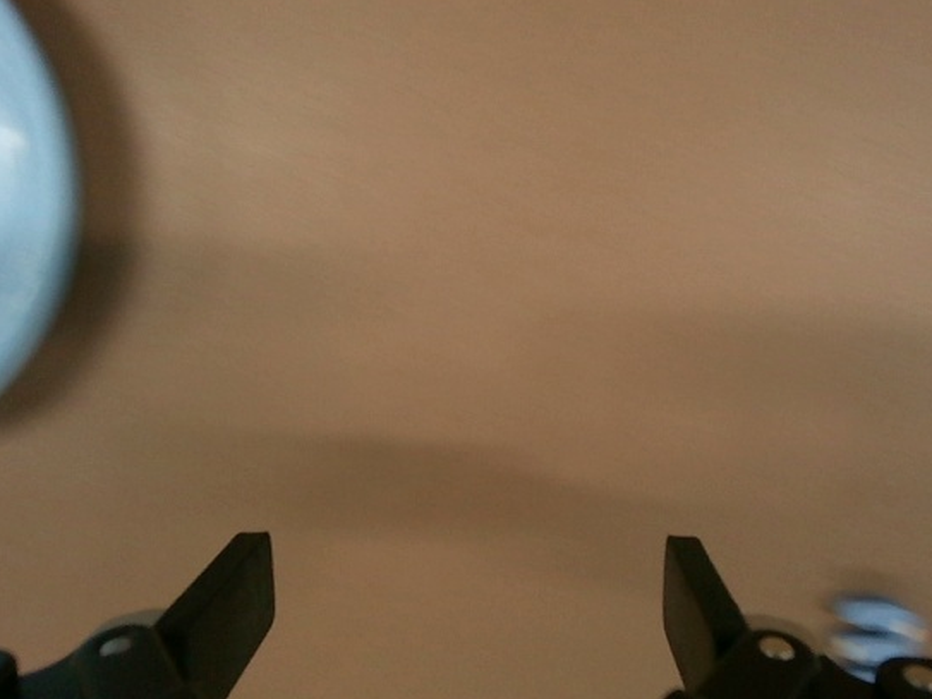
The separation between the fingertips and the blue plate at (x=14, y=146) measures 218 millimeters.
